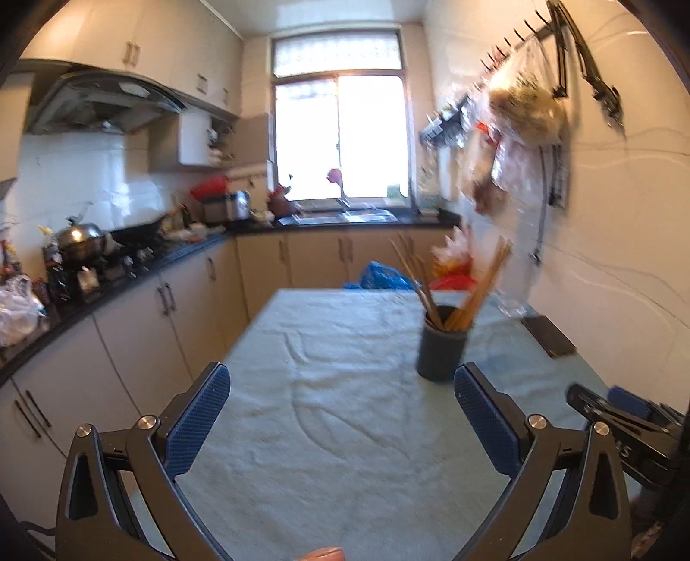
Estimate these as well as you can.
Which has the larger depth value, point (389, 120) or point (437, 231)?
Farther: point (389, 120)
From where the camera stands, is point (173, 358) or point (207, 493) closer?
Should be point (207, 493).
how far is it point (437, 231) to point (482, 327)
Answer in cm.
Roughly 112 centimeters in a straight line.
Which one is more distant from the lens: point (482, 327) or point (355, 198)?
It would be point (355, 198).
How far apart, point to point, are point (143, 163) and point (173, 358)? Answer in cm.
approx 127 centimeters
